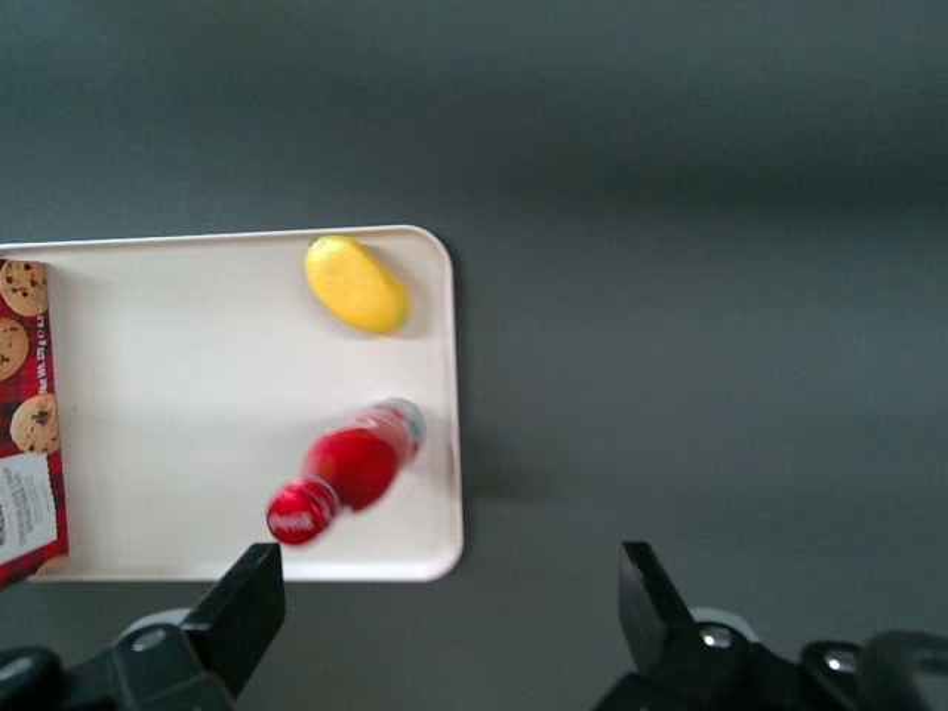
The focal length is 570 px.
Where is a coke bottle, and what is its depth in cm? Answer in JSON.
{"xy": [350, 468], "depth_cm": 29.1}
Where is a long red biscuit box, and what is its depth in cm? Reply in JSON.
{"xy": [22, 430], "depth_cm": 41.6}
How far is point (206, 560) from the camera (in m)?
0.453
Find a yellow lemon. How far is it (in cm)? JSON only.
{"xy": [356, 285], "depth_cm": 38.5}
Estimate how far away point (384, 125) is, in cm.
42.0
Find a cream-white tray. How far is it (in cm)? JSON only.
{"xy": [193, 414], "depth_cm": 44.5}
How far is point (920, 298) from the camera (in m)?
0.408
